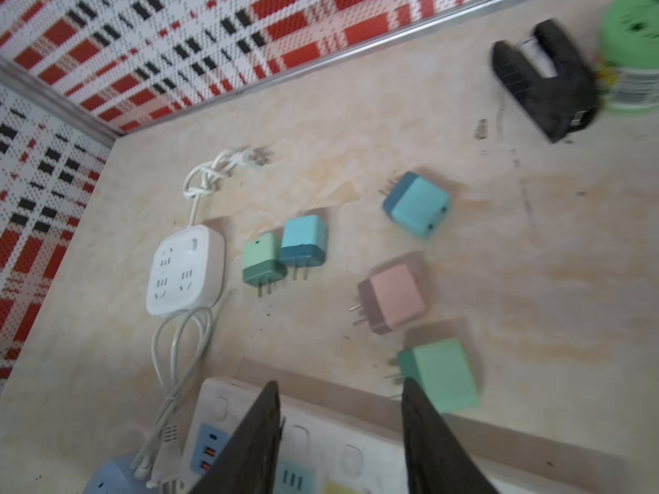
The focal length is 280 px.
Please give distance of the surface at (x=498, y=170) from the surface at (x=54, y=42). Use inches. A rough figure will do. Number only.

28

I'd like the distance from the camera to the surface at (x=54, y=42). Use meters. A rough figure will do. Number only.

0.48

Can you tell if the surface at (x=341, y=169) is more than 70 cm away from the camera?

nope

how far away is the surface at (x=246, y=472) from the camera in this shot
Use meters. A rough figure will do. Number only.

0.06

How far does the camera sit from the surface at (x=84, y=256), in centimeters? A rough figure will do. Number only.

52

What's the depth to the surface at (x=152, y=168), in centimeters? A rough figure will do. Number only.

52

